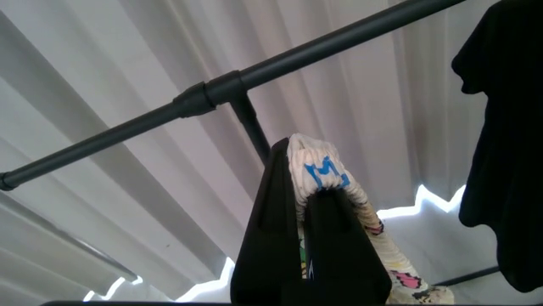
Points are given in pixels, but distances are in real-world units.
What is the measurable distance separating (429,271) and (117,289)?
156.1 cm

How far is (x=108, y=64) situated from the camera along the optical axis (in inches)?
30.16

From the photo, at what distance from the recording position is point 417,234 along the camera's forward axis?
120.2cm

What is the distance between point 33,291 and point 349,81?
6.263 ft

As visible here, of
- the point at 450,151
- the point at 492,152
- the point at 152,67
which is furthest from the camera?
the point at 450,151

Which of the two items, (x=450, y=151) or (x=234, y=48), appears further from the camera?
(x=450, y=151)

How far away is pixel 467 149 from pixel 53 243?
1.88m

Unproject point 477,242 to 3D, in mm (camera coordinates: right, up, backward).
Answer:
(850, -363, -1095)

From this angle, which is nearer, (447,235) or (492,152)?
(492,152)

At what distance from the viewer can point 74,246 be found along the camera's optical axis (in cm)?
132.5

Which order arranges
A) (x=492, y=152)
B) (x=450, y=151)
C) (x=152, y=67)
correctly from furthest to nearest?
(x=450, y=151), (x=152, y=67), (x=492, y=152)

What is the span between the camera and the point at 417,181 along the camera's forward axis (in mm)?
1189

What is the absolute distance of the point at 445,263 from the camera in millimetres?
1090

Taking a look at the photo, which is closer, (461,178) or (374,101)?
(374,101)

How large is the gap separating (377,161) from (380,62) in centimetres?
42.0

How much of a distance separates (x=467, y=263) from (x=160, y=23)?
4.462ft

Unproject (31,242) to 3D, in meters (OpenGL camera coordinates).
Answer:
(-1.072, -0.410, -1.246)

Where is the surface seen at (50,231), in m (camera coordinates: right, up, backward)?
(-0.972, -0.354, -1.227)

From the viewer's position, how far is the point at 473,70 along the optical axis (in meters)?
0.50

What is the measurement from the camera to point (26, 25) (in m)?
0.67

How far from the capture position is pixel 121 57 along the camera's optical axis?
758 mm

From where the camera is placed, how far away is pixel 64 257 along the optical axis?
1361mm

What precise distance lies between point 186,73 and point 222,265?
1006 millimetres
